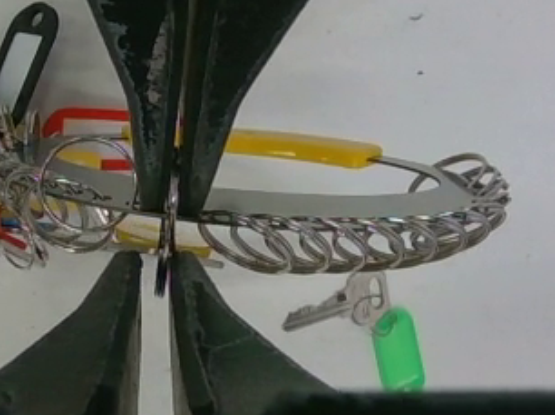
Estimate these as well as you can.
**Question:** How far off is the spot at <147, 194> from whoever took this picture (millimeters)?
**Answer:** 141 millimetres.

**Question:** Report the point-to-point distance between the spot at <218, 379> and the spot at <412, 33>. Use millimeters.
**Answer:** 256 millimetres.

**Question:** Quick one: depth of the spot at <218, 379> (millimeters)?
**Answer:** 82 millimetres.

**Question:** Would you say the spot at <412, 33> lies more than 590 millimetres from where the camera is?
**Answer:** No.

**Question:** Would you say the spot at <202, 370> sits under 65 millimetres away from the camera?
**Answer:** No.

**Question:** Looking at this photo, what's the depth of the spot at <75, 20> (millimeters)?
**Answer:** 241 millimetres.

